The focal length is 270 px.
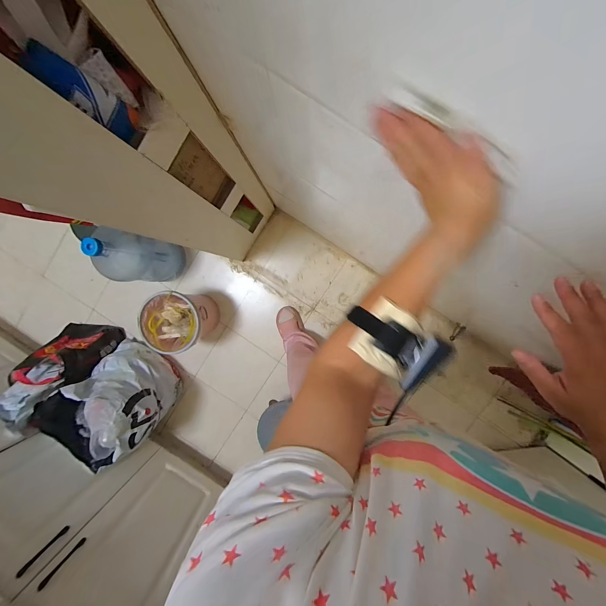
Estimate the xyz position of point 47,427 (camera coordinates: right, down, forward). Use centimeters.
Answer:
(-93.6, 45.6, 97.7)

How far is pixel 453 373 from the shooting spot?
1.298 m

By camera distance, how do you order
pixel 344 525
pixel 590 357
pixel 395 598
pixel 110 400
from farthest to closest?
pixel 110 400, pixel 590 357, pixel 344 525, pixel 395 598

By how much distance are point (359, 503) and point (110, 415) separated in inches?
40.46

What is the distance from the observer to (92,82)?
1.103 ft

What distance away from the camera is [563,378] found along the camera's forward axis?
281 mm

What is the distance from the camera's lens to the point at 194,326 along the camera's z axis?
3.364 ft

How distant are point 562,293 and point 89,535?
1277mm

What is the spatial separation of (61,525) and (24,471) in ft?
0.675

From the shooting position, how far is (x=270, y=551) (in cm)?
16.6

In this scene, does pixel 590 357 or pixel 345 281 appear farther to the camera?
pixel 345 281

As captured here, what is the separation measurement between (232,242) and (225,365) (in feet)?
2.067

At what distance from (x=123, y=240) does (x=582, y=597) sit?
1.189 m

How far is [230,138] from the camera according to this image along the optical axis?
65.0cm

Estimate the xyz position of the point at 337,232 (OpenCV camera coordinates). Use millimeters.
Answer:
(162, -326, 1241)

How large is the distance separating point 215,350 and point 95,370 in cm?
47.1

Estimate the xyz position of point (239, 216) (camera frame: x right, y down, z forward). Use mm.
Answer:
(-251, -345, 1065)

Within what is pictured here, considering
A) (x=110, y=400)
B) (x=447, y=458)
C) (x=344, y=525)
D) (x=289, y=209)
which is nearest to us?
(x=344, y=525)

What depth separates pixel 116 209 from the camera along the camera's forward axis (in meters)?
0.646

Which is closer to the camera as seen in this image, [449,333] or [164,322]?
[164,322]

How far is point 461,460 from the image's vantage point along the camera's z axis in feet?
0.789

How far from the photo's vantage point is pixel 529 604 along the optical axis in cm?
15.8

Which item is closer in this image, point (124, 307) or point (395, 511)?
point (395, 511)
